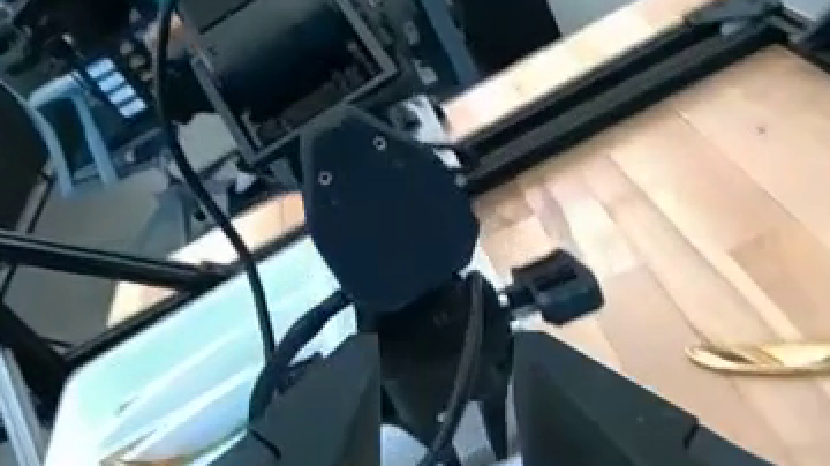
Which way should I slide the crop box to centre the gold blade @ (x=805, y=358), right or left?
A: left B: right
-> B
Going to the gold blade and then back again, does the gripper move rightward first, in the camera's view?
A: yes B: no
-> A
